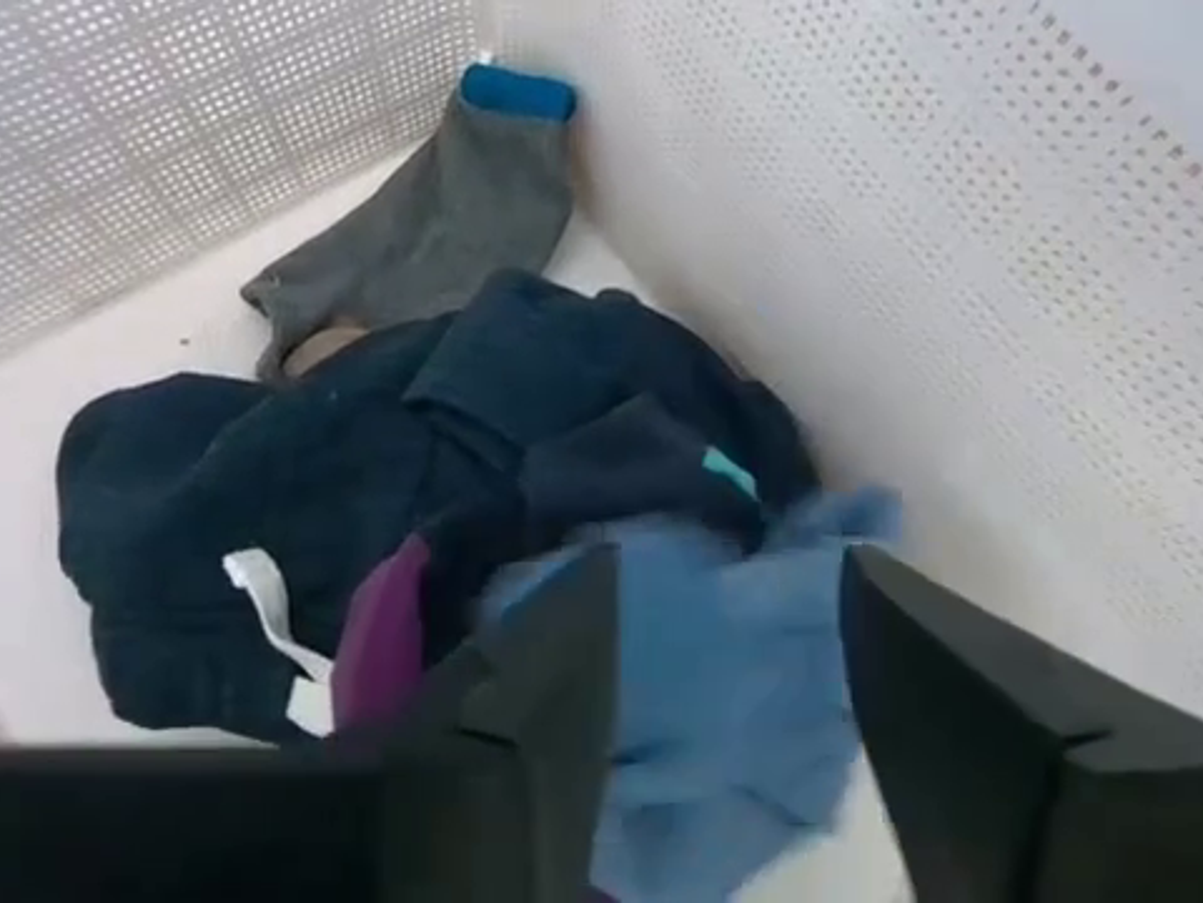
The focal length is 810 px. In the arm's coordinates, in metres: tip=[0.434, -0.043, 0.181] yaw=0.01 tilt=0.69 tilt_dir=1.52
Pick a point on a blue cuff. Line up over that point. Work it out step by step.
Blue cuff: at (520, 94)
Going straight down, the gripper lands at: (666, 671)
Gap right in the picture ≈ -0.054 m
Gap up in the picture ≈ 0.194 m
Picture right, in the arm's axes = (cos(yaw), sin(yaw)) = (cos(0.01), sin(0.01)) = (1.000, 0.010)
Picture up, in the arm's axes = (-sin(yaw), cos(yaw)) = (-0.010, 1.000)
Move = gap right × picture right + gap up × picture up = -0.054 × (1.000, 0.010) + 0.194 × (-0.010, 1.000) = (-0.056, 0.193) m
New position = tip + move = (0.434, -0.043) + (-0.056, 0.193) = (0.378, 0.150) m
Length of the move = √((-0.056)² + 0.193²) = 0.201 m
Lined up before the move (within 0.02 m)? 0.201 ≥ 0.02, so no
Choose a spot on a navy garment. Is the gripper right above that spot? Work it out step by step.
Navy garment: at (339, 465)
Going straight down, the gripper lands at: (666, 671)
Gap right in the picture ≈ -0.095 m
Gap up in the picture ≈ 0.052 m
Picture right, in the arm's axes = (cos(yaw), sin(yaw)) = (cos(0.01), sin(0.01)) = (1.000, 0.010)
Picture up, in the arm's axes = (-sin(yaw), cos(yaw)) = (-0.010, 1.000)
Move = gap right × picture right + gap up × picture up = -0.095 × (1.000, 0.010) + 0.052 × (-0.010, 1.000) = (-0.096, 0.051) m
New position = tip + move = (0.434, -0.043) + (-0.096, 0.051) = (0.338, 0.008) m
Length of the move = √((-0.096)² + 0.051²) = 0.109 m
Lined up (within 0.02 m)? 0.109 ≥ 0.02, so no
